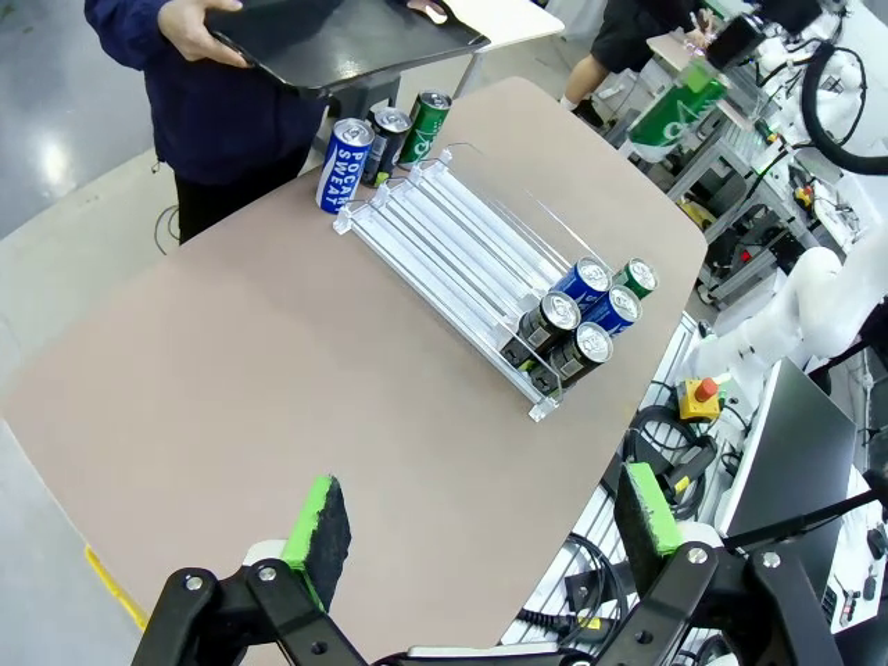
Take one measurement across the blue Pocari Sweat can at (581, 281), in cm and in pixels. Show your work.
True size ≈ 5.1 cm
Edge pixels: (569, 269), (599, 299)
Size in pixels = √((599 − 569)² + (299 − 269)²) = 42 px
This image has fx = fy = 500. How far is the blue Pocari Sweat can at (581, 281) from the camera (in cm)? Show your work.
Distance = focal length × true size / size in pixels = 500 × 5.1 / 42 = 60.7 cm
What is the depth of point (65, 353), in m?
0.454
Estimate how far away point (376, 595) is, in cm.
47.2
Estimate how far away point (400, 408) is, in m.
0.579
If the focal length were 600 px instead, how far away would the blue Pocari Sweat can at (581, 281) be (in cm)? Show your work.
Distance = focal length × true size / size in pixels = 600 × 5.1 / 42 = 72.9 cm
